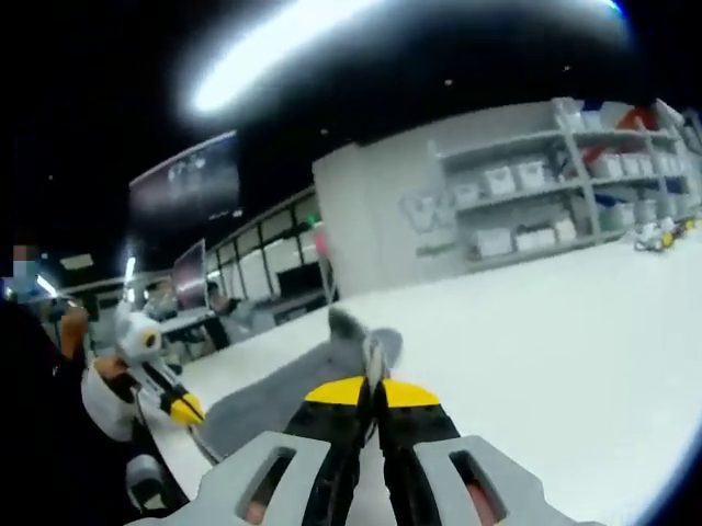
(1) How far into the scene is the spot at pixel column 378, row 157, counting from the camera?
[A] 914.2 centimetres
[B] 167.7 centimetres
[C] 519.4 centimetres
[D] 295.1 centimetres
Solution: D
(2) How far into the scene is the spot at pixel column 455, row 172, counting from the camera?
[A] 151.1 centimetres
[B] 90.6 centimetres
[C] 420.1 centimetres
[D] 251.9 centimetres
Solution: D
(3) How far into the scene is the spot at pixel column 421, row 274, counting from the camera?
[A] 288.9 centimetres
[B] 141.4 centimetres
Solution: A
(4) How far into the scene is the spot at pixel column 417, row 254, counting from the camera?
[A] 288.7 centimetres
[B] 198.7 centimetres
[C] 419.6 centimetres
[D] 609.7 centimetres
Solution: A
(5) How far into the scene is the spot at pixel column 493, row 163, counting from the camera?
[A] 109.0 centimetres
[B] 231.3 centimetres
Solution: B
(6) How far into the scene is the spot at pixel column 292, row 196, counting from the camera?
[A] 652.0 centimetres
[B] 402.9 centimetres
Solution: B
